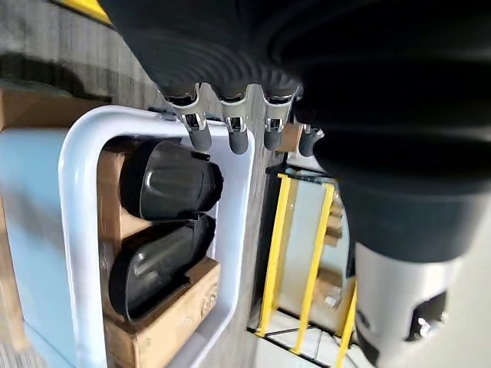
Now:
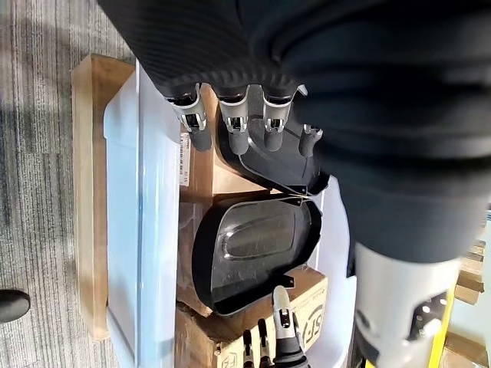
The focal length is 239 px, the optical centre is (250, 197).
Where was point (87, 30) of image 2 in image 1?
out of view
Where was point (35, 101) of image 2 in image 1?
out of view
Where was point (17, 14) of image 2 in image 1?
out of view
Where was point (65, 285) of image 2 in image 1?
out of view
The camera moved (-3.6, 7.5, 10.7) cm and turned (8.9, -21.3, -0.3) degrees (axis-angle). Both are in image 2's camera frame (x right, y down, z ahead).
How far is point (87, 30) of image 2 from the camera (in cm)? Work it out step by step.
In image 1: out of view, so can't triangulate
Depth ≈ 54.7 cm
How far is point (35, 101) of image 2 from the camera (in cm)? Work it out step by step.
In image 1: out of view, so can't triangulate
Depth ≈ 50.3 cm
